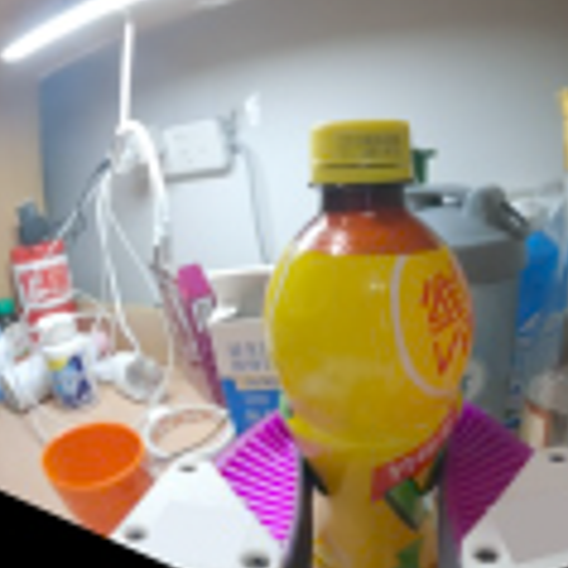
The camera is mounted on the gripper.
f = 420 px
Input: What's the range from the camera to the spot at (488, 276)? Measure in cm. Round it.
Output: 22
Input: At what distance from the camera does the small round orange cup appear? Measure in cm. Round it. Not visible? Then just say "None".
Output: 26
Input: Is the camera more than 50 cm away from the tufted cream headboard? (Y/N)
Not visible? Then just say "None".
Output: None
